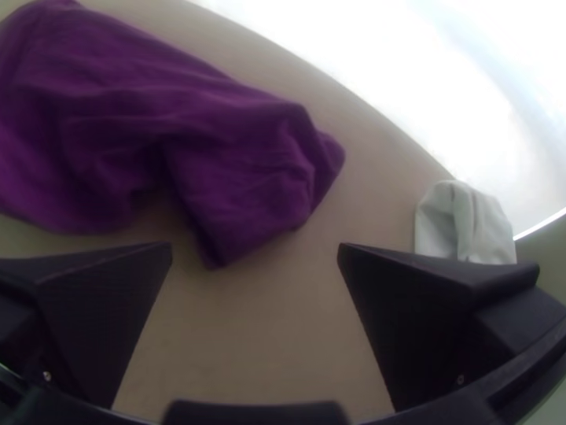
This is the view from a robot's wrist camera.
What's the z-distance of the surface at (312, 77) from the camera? 14in.
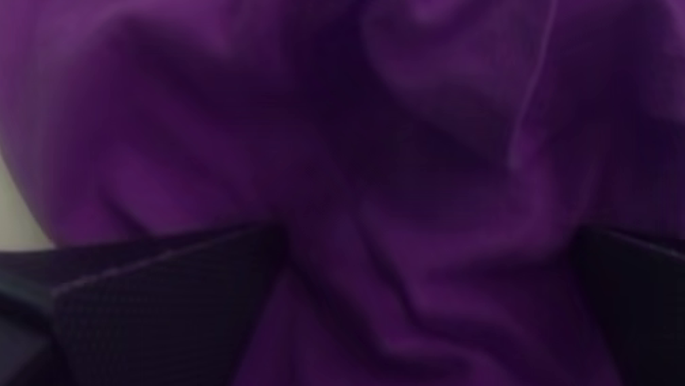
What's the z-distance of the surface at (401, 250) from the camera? 3in.
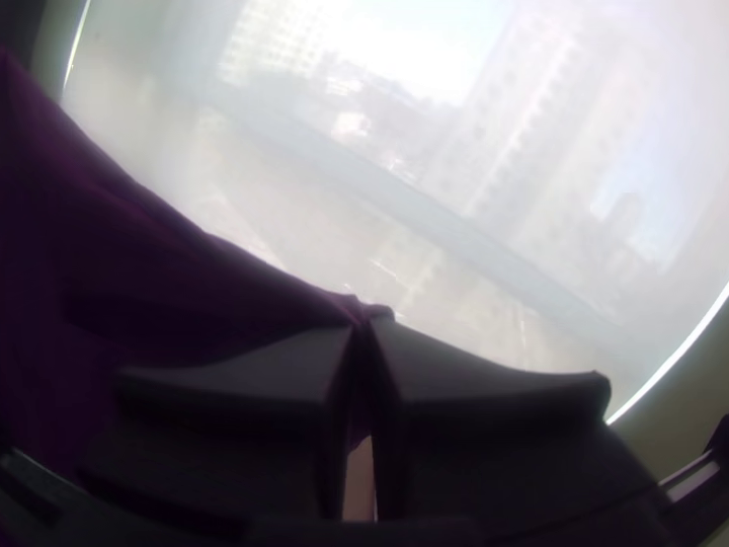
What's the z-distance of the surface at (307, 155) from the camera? 24in.
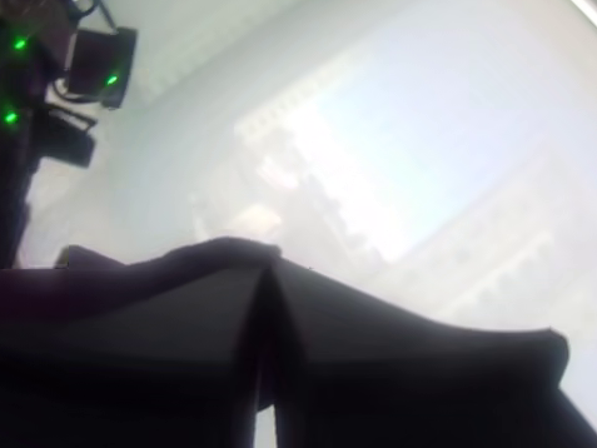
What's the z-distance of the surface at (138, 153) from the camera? 35in.
